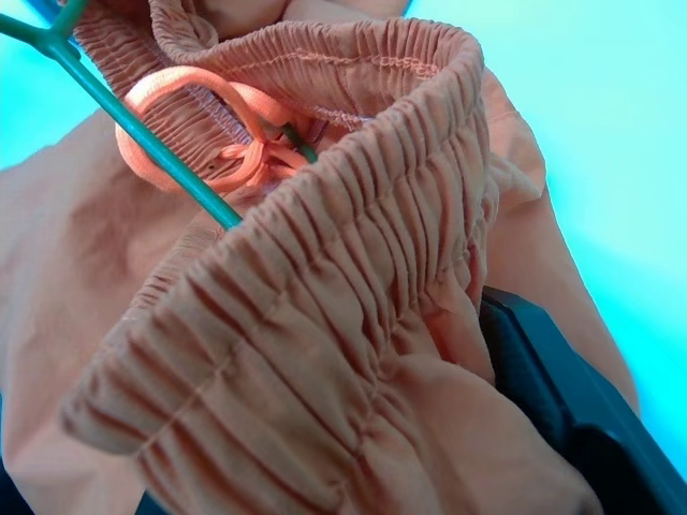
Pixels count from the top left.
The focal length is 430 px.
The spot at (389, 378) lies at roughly 6 cm from the camera.
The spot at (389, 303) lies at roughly 6 cm from the camera.
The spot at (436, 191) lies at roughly 6 cm from the camera.
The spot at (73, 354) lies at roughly 13 cm from the camera.
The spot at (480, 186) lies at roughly 7 cm from the camera.
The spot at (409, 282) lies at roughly 7 cm from the camera.
